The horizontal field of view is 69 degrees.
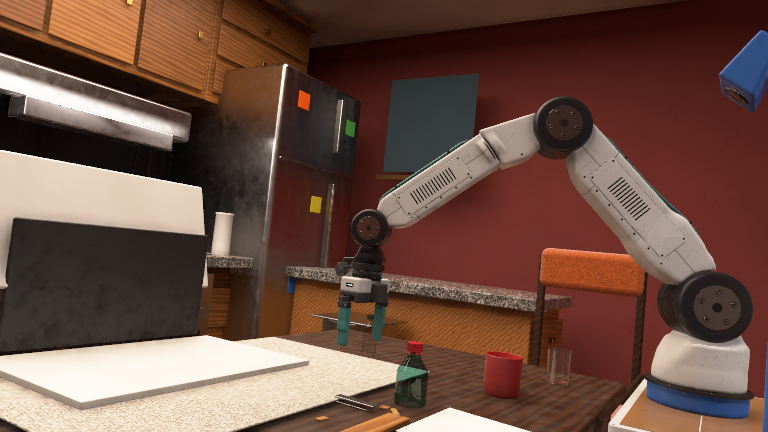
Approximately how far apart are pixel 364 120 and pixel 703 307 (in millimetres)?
3579

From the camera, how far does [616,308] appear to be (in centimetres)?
331.8

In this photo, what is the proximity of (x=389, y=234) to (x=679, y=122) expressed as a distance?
2753 mm

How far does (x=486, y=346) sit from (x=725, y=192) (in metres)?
1.631

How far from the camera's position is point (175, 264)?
1513 mm

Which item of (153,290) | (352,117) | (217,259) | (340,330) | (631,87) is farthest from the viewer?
(352,117)

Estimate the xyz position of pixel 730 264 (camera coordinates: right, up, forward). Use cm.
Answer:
(188.4, -26.4, 304.8)

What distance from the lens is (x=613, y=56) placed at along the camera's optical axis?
347.7 centimetres

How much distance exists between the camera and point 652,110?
333.0cm

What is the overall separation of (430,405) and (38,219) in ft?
3.065

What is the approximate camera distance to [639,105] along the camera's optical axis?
11.056 feet

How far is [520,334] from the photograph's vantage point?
2632 mm

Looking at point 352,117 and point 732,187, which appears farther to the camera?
point 352,117

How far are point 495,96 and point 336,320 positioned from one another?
2020 millimetres

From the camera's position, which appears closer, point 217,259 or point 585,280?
point 585,280

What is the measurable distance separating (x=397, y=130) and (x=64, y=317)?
284.5 centimetres

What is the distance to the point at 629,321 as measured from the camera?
3.275m

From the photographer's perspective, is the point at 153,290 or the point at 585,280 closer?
the point at 153,290

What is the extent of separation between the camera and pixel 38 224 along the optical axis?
1204 mm

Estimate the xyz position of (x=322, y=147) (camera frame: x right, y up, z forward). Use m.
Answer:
(-0.389, 0.433, 3.542)

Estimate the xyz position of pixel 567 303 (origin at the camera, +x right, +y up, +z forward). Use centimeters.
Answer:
(98.3, -46.9, 300.4)

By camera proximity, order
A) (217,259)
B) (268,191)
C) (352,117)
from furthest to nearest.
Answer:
1. (352,117)
2. (268,191)
3. (217,259)

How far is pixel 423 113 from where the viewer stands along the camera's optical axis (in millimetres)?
3773
